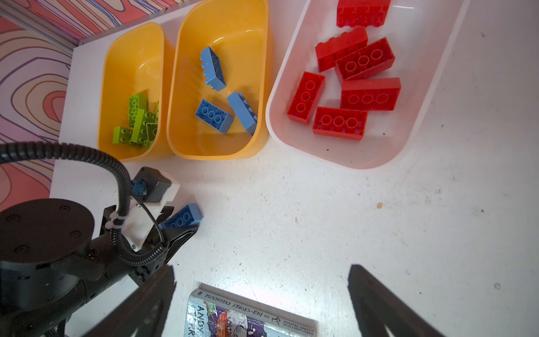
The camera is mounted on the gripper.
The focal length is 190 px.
from the fingertips, is the white container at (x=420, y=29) under 0.2m away
Answer:
no
Project the fingertip-to-lime green studded plastic brick at (x=144, y=116) vector onto the approach axis: how long is it? No need to be exact.
Answer:
0.32m more.
Work out how much the end effector should move sideways and vertically to point at the lime green studded plastic brick at (x=144, y=116). No need to be exact.
Answer:
0.22m to the left and 0.00m up should do it.
